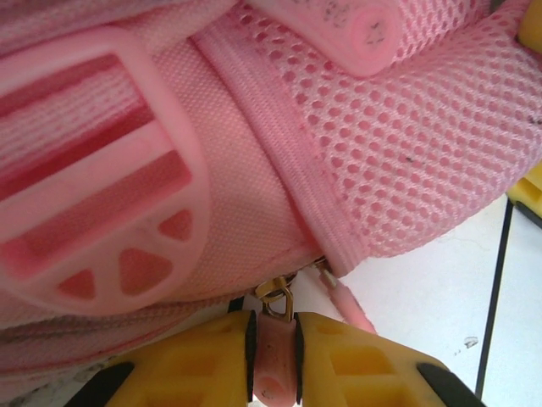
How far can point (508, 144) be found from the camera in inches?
2.73

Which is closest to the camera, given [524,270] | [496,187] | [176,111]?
[176,111]

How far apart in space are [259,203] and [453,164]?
0.135 ft

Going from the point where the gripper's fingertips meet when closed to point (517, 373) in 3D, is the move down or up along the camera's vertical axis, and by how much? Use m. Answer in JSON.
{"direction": "down", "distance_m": 0.032}

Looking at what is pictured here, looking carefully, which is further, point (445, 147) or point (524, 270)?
point (524, 270)

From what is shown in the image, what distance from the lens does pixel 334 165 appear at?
6.4 cm

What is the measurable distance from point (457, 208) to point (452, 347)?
0.249 ft

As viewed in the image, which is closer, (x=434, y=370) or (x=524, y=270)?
(x=434, y=370)

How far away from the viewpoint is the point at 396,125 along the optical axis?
0.218ft

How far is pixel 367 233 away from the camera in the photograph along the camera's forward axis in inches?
2.64

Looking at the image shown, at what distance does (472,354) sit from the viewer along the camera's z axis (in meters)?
0.123

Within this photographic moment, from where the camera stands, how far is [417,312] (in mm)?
114

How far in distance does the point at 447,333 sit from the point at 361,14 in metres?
0.110

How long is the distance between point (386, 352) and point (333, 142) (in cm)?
4.4

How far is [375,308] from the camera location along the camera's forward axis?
0.358 feet

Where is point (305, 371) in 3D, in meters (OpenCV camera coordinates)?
(0.007, 0.035, 0.070)

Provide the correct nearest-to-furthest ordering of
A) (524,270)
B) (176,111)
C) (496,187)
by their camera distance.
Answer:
(176,111), (496,187), (524,270)

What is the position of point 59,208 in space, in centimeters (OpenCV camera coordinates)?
(-2.9, 0.0, 4.6)

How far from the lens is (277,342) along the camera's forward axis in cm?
8.3

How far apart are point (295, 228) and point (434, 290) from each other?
0.077 m

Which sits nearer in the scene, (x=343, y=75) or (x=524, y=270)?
(x=343, y=75)

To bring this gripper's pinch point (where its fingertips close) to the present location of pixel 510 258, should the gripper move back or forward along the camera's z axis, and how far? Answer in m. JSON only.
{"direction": "forward", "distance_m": 0.035}

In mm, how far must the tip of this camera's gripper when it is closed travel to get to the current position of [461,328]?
75

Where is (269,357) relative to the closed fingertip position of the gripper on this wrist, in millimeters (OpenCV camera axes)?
(-1, 3, -12)

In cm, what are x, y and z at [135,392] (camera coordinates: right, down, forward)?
(-2.2, 3.1, 5.5)

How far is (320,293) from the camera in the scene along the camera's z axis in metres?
0.102
